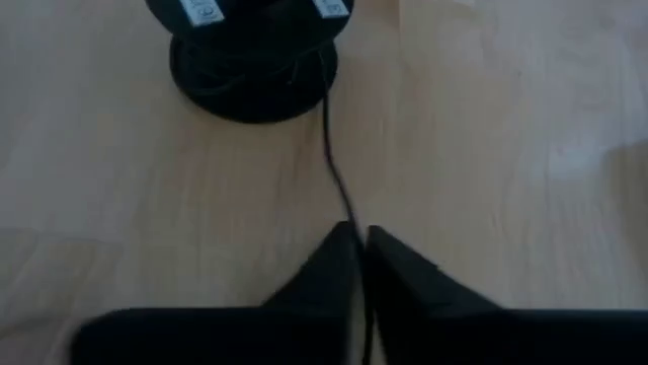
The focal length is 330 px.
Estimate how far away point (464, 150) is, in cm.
12.8
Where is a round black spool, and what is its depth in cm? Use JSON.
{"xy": [255, 60], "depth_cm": 9.8}
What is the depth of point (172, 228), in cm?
9.6
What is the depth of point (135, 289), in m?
0.09
